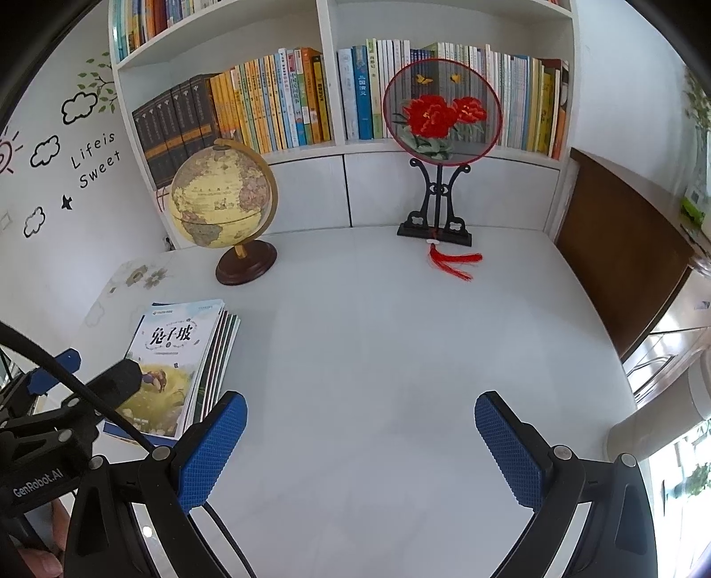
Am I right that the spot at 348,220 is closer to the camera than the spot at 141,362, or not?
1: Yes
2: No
2
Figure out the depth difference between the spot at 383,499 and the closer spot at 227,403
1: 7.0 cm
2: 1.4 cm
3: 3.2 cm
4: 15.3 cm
4
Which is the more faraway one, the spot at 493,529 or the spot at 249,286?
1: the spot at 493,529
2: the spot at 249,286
2
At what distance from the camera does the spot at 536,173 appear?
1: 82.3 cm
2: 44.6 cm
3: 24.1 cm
2
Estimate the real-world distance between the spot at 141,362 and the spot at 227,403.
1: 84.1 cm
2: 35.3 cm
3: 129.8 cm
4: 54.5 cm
2
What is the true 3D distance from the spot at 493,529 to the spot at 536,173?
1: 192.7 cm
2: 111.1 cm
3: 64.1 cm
3
